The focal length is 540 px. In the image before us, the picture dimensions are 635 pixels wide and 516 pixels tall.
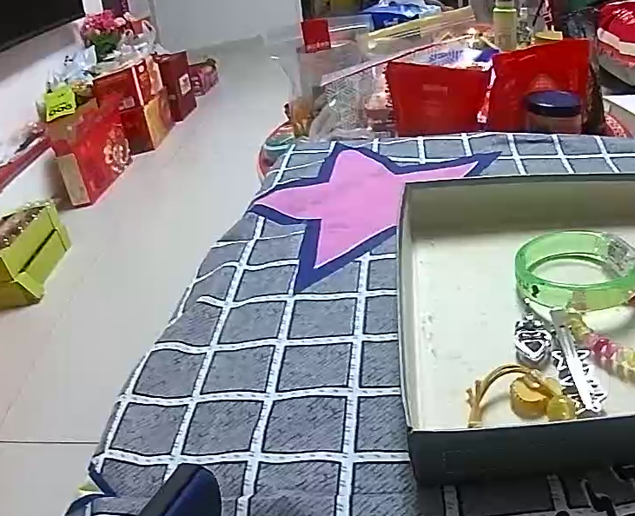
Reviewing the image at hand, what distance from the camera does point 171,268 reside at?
1537 mm

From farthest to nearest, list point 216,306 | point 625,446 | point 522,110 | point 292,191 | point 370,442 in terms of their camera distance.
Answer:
point 522,110
point 292,191
point 216,306
point 370,442
point 625,446

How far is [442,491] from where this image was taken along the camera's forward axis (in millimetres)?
196

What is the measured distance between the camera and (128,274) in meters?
1.56

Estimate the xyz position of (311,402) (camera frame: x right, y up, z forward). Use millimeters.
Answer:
(-4, -69, 254)

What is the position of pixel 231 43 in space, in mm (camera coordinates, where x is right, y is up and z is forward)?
(-857, 1941, 4608)

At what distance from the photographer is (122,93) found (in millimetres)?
2358

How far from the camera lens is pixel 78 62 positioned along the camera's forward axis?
2525 mm

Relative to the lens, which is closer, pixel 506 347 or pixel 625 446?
pixel 625 446

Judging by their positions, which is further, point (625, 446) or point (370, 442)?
point (370, 442)

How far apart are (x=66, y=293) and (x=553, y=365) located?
5.216 ft

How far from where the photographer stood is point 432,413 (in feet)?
0.76

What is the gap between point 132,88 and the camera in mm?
2354

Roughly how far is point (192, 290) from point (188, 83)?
9.309 feet

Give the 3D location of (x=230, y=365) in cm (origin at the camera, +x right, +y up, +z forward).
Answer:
(-4.9, -5.7, 28.9)

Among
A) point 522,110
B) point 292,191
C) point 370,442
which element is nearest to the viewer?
point 370,442

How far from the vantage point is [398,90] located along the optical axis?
0.81 m

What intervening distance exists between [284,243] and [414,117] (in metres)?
0.50

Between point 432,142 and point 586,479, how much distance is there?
37.3 centimetres

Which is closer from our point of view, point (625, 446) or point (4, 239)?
point (625, 446)

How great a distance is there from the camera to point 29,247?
1.58 m

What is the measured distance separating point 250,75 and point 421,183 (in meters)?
3.46

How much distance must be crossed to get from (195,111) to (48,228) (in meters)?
1.47
